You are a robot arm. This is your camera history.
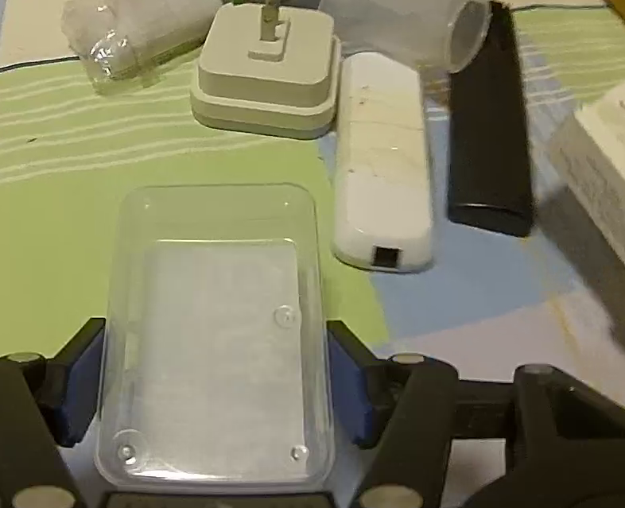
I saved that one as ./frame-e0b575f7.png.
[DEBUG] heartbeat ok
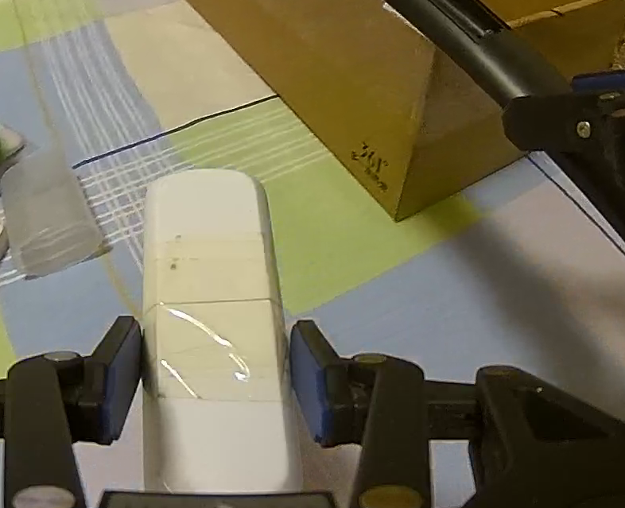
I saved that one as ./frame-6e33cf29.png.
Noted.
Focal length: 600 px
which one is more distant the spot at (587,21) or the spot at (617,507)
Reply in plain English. For the spot at (587,21) versus the spot at (617,507), the deeper object is the spot at (587,21).
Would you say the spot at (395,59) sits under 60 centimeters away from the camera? yes
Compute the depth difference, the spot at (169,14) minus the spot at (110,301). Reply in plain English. The spot at (169,14) sits deeper in the scene than the spot at (110,301), by 18.1 centimeters.
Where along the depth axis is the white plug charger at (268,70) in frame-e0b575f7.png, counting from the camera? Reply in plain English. The range from the camera to the white plug charger at (268,70) in frame-e0b575f7.png is 23.2 centimeters.
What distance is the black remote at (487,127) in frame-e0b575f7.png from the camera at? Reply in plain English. The distance between the lens and the black remote at (487,127) in frame-e0b575f7.png is 25.3 centimeters.
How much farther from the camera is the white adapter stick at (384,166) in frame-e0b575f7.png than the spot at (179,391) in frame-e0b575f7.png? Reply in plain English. The depth offset of the white adapter stick at (384,166) in frame-e0b575f7.png relative to the spot at (179,391) in frame-e0b575f7.png is 9.5 centimeters.
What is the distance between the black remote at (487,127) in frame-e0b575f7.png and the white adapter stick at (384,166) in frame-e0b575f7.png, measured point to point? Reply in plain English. Straight-line distance, the black remote at (487,127) in frame-e0b575f7.png to the white adapter stick at (384,166) in frame-e0b575f7.png: 6.2 centimeters.
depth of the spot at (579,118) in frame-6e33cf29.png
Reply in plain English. The distance between the camera and the spot at (579,118) in frame-6e33cf29.png comes out to 16.6 centimeters.
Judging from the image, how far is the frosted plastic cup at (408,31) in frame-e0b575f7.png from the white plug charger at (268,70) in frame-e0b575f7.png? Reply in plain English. The distance from the frosted plastic cup at (408,31) in frame-e0b575f7.png to the white plug charger at (268,70) in frame-e0b575f7.png is 7.3 centimeters.
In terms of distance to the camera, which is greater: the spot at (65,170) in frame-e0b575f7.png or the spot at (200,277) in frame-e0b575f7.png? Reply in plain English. Between the spot at (65,170) in frame-e0b575f7.png and the spot at (200,277) in frame-e0b575f7.png, the greater distance from the camera belongs to the spot at (65,170) in frame-e0b575f7.png.
